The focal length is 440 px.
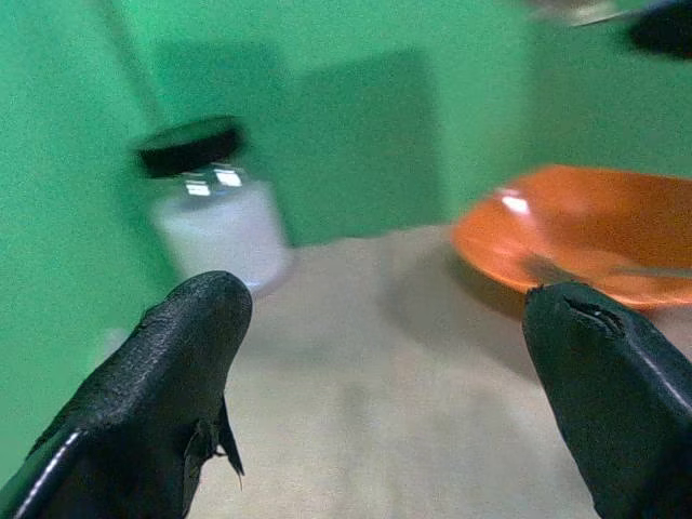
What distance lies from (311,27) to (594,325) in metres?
0.392

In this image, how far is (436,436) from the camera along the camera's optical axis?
26.2 cm

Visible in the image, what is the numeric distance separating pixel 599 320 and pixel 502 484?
191 mm

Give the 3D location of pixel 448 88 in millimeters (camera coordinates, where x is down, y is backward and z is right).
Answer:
(-158, -407, 92)

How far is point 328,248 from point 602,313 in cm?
41.9

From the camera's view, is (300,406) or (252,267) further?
(252,267)

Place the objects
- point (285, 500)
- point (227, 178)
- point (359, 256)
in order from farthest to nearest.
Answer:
point (359, 256)
point (227, 178)
point (285, 500)

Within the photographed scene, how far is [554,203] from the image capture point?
39.0 cm

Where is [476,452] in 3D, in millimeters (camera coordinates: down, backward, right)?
(110, -248, 72)

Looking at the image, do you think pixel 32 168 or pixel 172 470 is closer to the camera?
pixel 172 470

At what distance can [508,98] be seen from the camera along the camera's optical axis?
407 millimetres

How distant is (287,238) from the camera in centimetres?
49.2

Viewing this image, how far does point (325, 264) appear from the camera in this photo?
0.463m

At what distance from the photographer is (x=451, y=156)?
0.437m

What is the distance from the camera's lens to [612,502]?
7.2 cm

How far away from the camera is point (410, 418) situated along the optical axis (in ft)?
0.907

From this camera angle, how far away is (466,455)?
247 millimetres

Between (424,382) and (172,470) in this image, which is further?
(424,382)

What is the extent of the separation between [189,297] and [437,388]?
241 millimetres

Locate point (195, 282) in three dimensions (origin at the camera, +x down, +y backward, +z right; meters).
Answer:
(0.005, -0.091, -0.032)

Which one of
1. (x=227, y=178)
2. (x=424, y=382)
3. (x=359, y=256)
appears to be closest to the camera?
(x=424, y=382)

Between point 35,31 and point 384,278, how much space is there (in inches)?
13.14

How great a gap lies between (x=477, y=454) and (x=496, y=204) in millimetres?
219
